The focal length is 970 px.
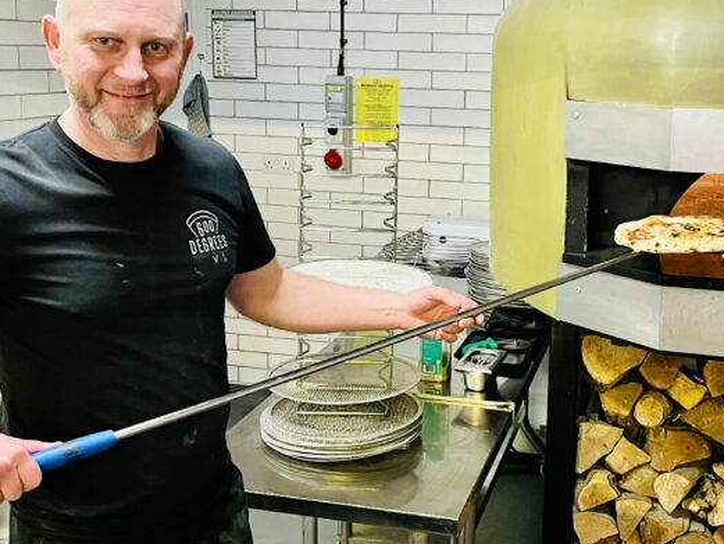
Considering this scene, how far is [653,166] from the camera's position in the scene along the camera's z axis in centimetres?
231

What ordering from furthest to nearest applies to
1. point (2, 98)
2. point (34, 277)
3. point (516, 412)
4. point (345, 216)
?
point (345, 216)
point (2, 98)
point (516, 412)
point (34, 277)

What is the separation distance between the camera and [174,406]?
185cm

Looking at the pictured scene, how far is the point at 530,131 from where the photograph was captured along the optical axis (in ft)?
8.88

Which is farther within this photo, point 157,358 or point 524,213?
point 524,213

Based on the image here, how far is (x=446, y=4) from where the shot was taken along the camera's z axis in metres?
4.57

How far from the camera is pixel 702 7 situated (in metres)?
2.24

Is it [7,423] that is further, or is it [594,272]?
[594,272]

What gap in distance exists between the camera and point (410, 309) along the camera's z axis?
7.47ft

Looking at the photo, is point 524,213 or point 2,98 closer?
point 524,213

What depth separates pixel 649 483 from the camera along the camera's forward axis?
110 inches

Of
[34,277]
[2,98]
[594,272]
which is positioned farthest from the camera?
[2,98]

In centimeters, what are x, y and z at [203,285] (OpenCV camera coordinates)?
(-30, 3, 189)

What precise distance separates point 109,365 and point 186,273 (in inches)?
8.6

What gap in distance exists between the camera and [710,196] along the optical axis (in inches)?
121

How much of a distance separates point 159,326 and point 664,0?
1415 millimetres

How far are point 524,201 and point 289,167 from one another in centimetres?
239

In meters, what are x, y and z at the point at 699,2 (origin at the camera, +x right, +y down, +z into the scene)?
(0.80, -0.64, 2.24)

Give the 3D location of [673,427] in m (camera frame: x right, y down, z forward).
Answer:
(0.92, 0.46, 2.78)

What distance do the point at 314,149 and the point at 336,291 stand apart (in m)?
2.78

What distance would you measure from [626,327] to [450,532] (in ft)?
2.35

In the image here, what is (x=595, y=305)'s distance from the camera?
251 centimetres

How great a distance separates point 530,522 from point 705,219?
199 centimetres
